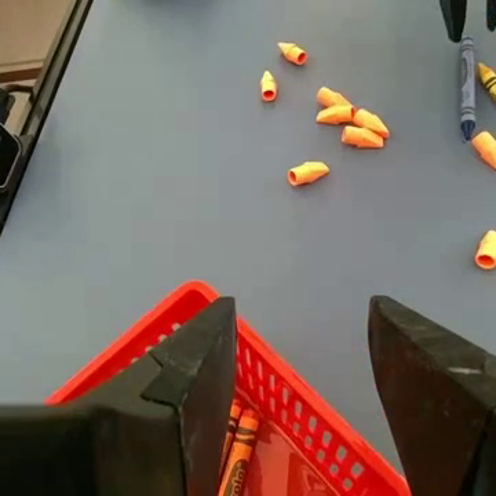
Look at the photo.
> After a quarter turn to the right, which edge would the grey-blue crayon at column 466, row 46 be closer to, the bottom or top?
Bottom
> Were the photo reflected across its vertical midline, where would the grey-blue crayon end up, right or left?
Left
